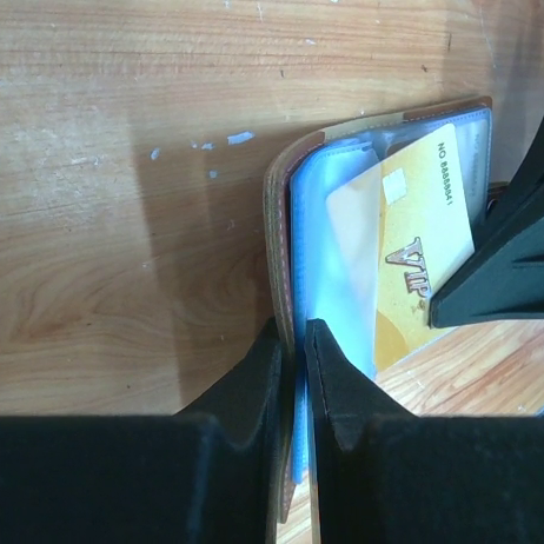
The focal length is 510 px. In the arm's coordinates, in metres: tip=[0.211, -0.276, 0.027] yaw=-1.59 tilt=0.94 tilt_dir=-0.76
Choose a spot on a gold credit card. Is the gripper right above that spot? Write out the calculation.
Gold credit card: pixel (416, 237)
Spot straight below the gripper: (257, 312)
Offset right in the image ≈ 0.061 m
Offset up in the image ≈ 0.021 m
Image right, in the arm's axes = (cos(yaw), sin(yaw)) = (cos(-1.59), sin(-1.59)) = (-0.019, -1.000)
Image up, in the arm's axes = (-sin(yaw), cos(yaw)) = (1.000, -0.019)
Move = offset right · image right + offset up · image up = 0.061 · (-0.019, -1.000) + 0.021 · (1.000, -0.019) = (0.020, -0.061) m
Goal = tip + move = (0.211, -0.276) + (0.020, -0.061) = (0.231, -0.337) m
Distance to move = √(0.020² + (-0.061)²) = 0.064 m
Lined up (within 0.02 m)? 0.064 ≥ 0.02, so no
